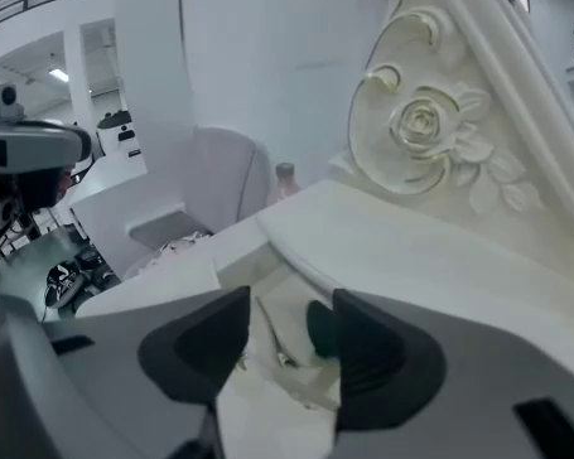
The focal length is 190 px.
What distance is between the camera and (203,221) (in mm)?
754

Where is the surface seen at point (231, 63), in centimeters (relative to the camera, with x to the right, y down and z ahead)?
(-14.0, -39.8, 34.6)

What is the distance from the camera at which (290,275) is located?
0.234 metres

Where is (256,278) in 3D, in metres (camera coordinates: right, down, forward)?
(-0.034, 0.056, 0.216)

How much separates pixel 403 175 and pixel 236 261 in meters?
0.196

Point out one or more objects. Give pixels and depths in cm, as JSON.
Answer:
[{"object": "thin pale stick", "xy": [273, 332], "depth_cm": 19.0}]

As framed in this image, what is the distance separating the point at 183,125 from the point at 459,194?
34.49 inches

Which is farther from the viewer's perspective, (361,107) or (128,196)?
(128,196)

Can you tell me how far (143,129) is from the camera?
568 mm

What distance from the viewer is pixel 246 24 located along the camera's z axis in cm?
25.2

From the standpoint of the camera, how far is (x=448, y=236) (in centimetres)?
16.1

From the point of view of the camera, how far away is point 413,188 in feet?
0.581

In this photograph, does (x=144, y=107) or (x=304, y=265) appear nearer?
(x=304, y=265)

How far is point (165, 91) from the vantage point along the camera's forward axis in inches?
21.13

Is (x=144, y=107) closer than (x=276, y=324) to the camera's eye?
No

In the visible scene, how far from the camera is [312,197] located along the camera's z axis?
23.4 centimetres

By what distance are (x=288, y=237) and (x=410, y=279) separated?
4.36 inches

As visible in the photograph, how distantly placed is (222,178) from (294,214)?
0.401 meters
